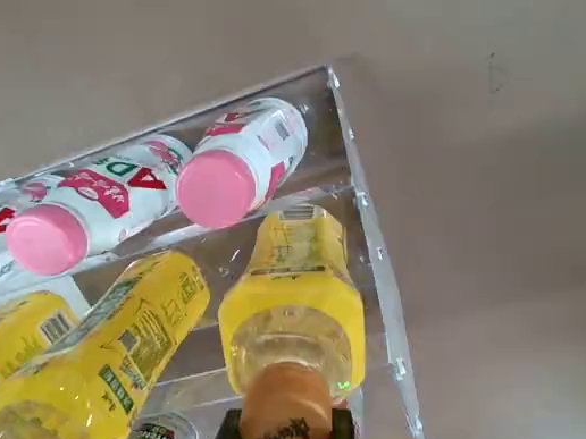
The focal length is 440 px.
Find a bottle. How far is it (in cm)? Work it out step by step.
Position in the image: (290, 318)
Endpoints: (224, 352), (363, 324)
Apparent size = sqrt((363 - 224)^2 + (352 - 324)^2) = 142 px
Physical size: about 6.1 cm
Distance = focal length * physical size / apparent size = 440 * 6.1 / 142 = 18.9 cm
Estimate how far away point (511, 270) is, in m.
0.446
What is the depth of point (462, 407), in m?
0.529
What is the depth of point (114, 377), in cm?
23.7
